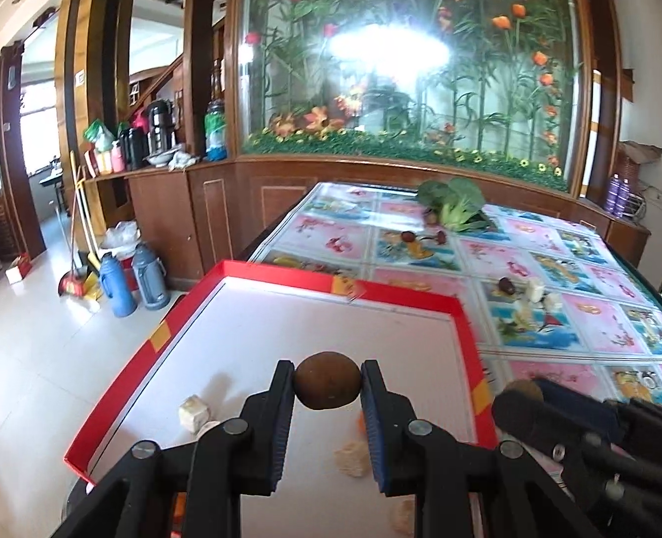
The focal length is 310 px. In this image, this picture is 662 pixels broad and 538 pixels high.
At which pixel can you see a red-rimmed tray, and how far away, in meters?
(274,274), 0.322 meters

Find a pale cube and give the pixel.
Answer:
(192, 411)

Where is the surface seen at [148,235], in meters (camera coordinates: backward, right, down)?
(-1.492, -1.019, -0.207)

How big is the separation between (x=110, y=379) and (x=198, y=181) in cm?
101.5

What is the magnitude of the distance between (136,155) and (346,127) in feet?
3.577

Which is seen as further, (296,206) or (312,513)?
(296,206)

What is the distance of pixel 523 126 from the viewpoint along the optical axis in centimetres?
120.7

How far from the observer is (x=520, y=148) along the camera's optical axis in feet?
4.130

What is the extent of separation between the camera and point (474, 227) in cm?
54.9

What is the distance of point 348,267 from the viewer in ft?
1.322

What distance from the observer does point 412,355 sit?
0.256m

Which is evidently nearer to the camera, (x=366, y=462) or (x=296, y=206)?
(x=366, y=462)

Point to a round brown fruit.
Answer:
(327,380)

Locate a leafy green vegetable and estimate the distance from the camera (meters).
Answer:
(454,202), 0.519 meters

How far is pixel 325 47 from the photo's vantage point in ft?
3.802

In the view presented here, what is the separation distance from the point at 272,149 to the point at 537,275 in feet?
4.309

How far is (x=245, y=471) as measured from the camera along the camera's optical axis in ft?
0.203

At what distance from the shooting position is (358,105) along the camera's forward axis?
127.2cm

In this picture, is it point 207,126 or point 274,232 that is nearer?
point 274,232

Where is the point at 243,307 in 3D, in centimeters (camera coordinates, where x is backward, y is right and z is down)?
(-29.4, -8.7, 3.8)

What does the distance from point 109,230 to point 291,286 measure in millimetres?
1825
